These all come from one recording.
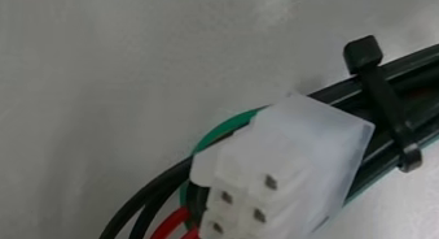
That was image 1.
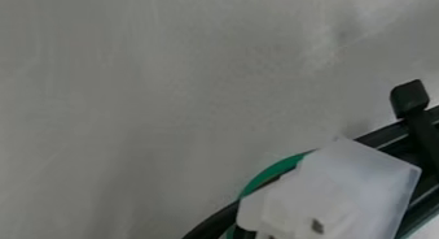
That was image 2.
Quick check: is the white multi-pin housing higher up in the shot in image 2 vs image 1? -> no
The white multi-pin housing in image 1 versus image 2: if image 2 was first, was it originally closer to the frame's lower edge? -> yes
